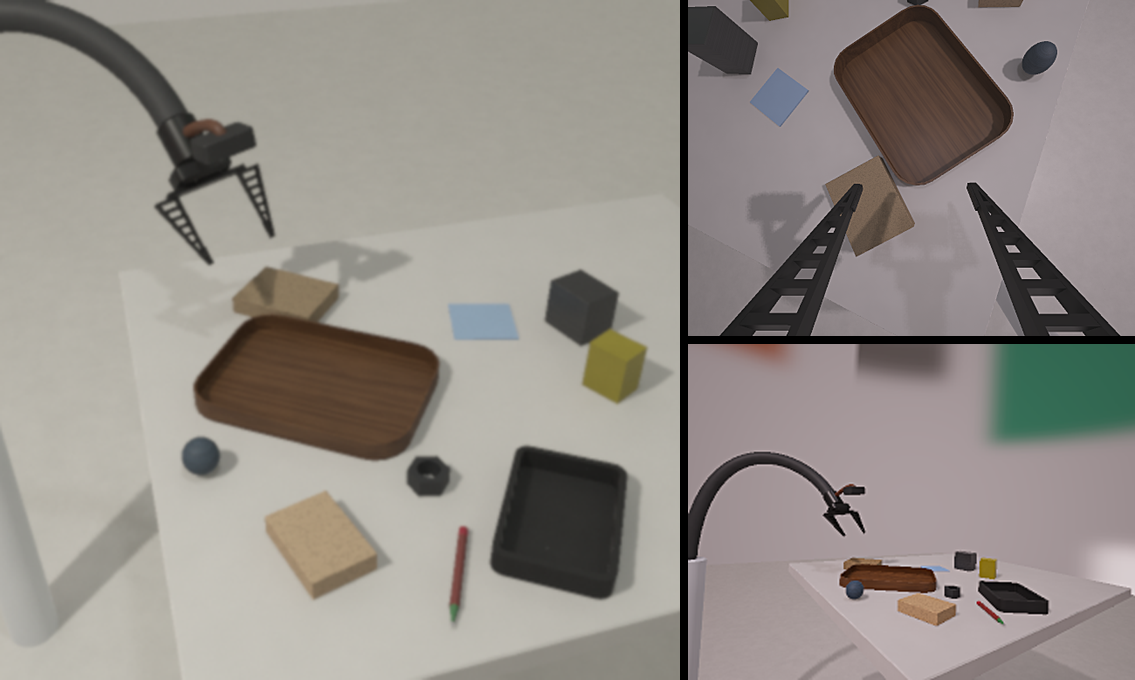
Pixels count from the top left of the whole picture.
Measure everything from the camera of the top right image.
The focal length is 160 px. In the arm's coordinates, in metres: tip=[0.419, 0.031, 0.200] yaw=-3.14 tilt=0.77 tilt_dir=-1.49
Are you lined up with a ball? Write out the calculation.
Ball: at (1039, 57)
Spot straight below the gripper: (920, 186)
Error right in the image ≈ 0.164 m
Error up in the image ≈ 0.171 m
Image right, in the arm's axes = (cos(yaw), sin(yaw)) = (cos(-3.14), sin(-3.14)) = (-1.000, -0.002)
Image up, in the arm's axes = (-sin(yaw), cos(yaw)) = (0.002, -1.000)
Move = error right × image right + error up × image up = 0.164 × (-1.000, -0.002) + 0.171 × (0.002, -1.000) = (-0.164, -0.171) m
Target = tip + move = (0.419, 0.031) + (-0.164, -0.171) = (0.255, -0.140) m
Length of the move = √((-0.164)² + (-0.171)²) = 0.237 m
Lined up (within 0.02 m)? 0.237 ≥ 0.02, so no
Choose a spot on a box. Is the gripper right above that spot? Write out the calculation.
Box: at (873, 206)
Spot straight below the gripper: (920, 186)
Error right in the image ≈ -0.066 m
Error up in the image ≈ -0.027 m
Image right, in the arm's axes = (cos(yaw), sin(yaw)) = (cos(-3.14), sin(-3.14)) = (-1.000, -0.002)
Image up, in the arm's axes = (-sin(yaw), cos(yaw)) = (0.002, -1.000)
Move = error right × image right + error up × image up = -0.066 × (-1.000, -0.002) + (-0.027) × (0.002, -1.000) = (0.066, 0.027) m
Target = tip + move = (0.419, 0.031) + (0.066, 0.027) = (0.485, 0.058) m
Length of the move = √(0.066² + 0.027²) = 0.071 m
Lined up (within 0.02 m)? 0.071 ≥ 0.02, so no
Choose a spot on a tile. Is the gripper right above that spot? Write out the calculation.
Tile: at (779, 96)
Spot straight below the gripper: (920, 186)
Error right in the image ≈ -0.252 m
Error up in the image ≈ 0.163 m
Image right, in the arm's axes = (cos(yaw), sin(yaw)) = (cos(-3.14), sin(-3.14)) = (-1.000, -0.002)
Image up, in the arm's axes = (-sin(yaw), cos(yaw)) = (0.002, -1.000)
Move = error right × image right + error up × image up = -0.252 × (-1.000, -0.002) + 0.163 × (0.002, -1.000) = (0.252, -0.162) m
Target = tip + move = (0.419, 0.031) + (0.252, -0.162) = (0.671, -0.131) m
Length of the move = √(0.252² + (-0.162)²) = 0.300 m
Lined up (within 0.02 m)? 0.300 ≥ 0.02, so no
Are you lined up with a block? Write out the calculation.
Block: at (720, 40)
Spot straight below the gripper: (920, 186)
Error right in the image ≈ -0.315 m
Error up in the image ≈ 0.234 m
Image right, in the arm's axes = (cos(yaw), sin(yaw)) = (cos(-3.14), sin(-3.14)) = (-1.000, -0.002)
Image up, in the arm's axes = (-sin(yaw), cos(yaw)) = (0.002, -1.000)
Move = error right × image right + error up × image up = -0.315 × (-1.000, -0.002) + 0.234 × (0.002, -1.000) = (0.315, -0.233) m
Target = tip + move = (0.419, 0.031) + (0.315, -0.233) = (0.734, -0.202) m
Length of the move = √(0.315² + (-0.233)²) = 0.392 m
Lined up (within 0.02 m)? 0.392 ≥ 0.02, so no
